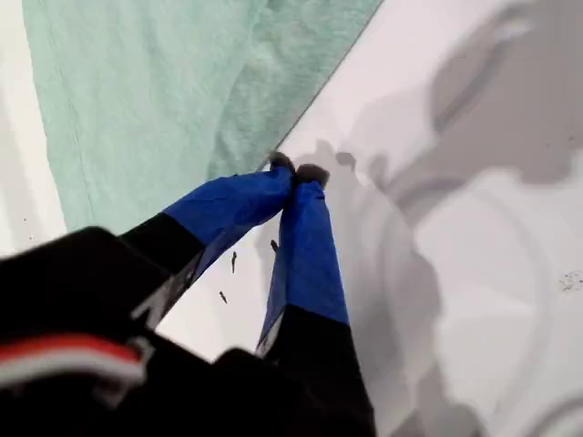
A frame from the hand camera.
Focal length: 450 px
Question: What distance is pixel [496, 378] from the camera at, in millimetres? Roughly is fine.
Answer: 186 mm, roughly.

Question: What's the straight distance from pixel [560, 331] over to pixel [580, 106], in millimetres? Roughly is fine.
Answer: 86 mm or so.

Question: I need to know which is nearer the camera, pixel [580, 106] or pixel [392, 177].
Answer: Pixel [580, 106] is closer to the camera.

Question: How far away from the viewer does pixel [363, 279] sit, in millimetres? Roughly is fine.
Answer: About 212 mm.

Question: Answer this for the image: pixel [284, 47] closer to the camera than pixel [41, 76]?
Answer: Yes.

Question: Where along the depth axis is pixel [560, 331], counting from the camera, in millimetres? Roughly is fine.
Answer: It's roughly 174 mm from the lens.

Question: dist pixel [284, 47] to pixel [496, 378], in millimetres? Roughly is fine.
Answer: About 176 mm apart.

